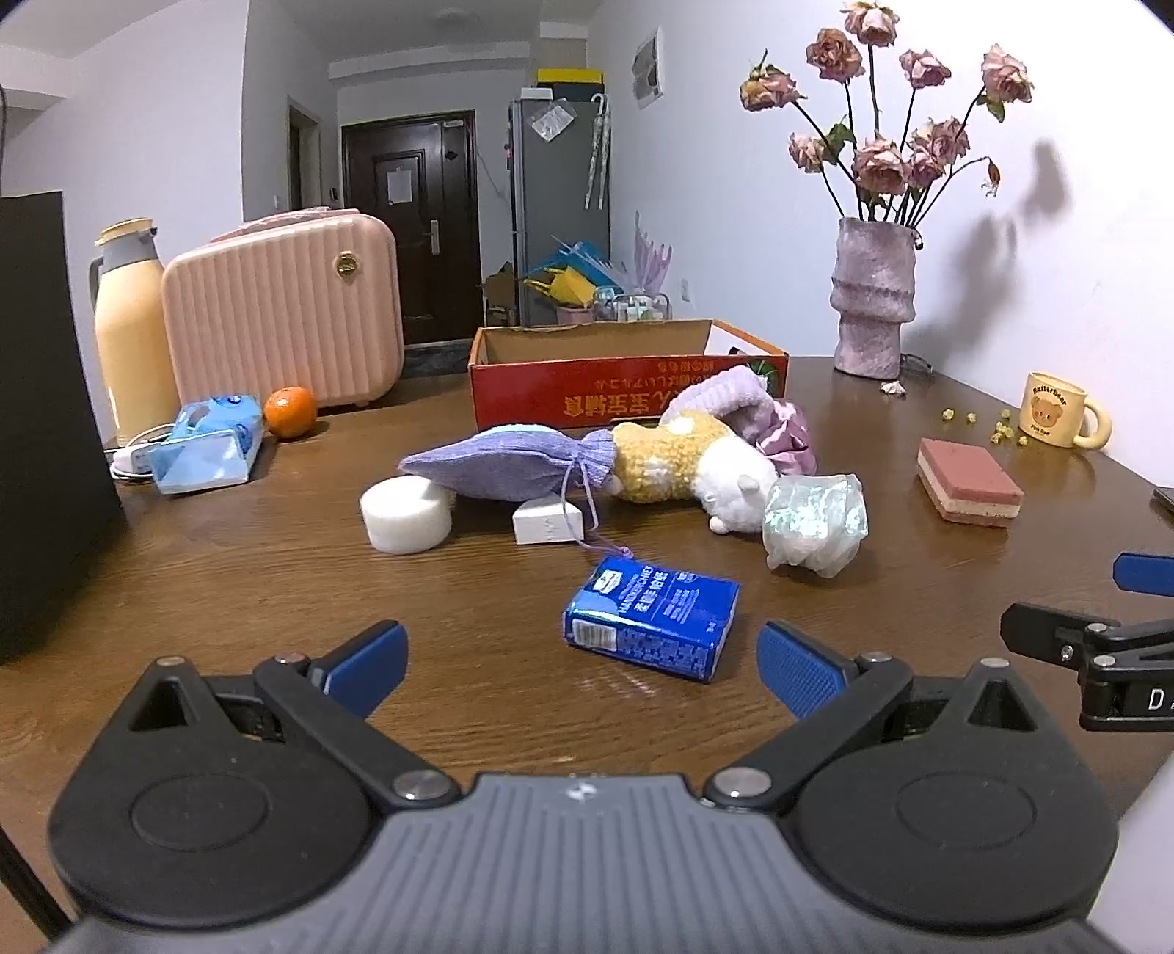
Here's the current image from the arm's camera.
> Which is the more distant of the red cardboard box at (624, 381) and the blue tissue pack at (648, 617)?
the red cardboard box
> Which is the more distant of the thermos and the purple drawstring pouch?
the thermos
> Which is the more distant of the small white box at (546, 521) and the pink case?
the pink case
> Which is the more distant of the crumpled white plastic bag and the white round block?
the white round block
> Find the true width of the small white box at (546, 521). In mm, please.
approximately 30 mm
> real length of the blue tissue pack at (648, 617)? In mm, please.
approximately 74 mm
> Give an estimate of the overall length of the small white box at (546, 521). In mm, please.
approximately 44 mm
